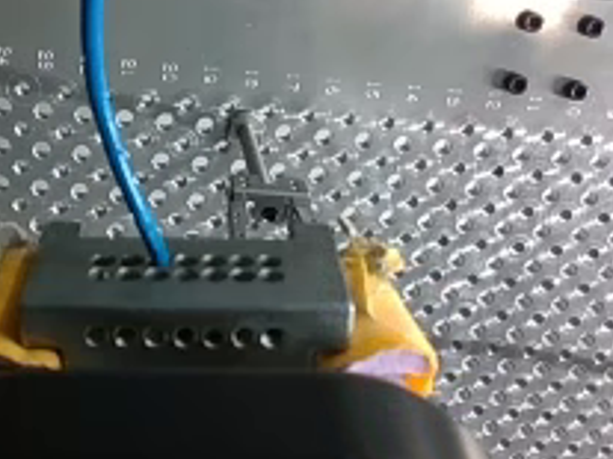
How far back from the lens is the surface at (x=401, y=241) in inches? 19.7
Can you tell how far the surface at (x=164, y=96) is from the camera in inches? 17.8
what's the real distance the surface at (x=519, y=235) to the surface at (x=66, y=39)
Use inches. 10.4
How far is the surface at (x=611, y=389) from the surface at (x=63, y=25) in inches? 14.8
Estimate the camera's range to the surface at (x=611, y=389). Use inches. 21.8
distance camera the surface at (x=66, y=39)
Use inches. 17.1
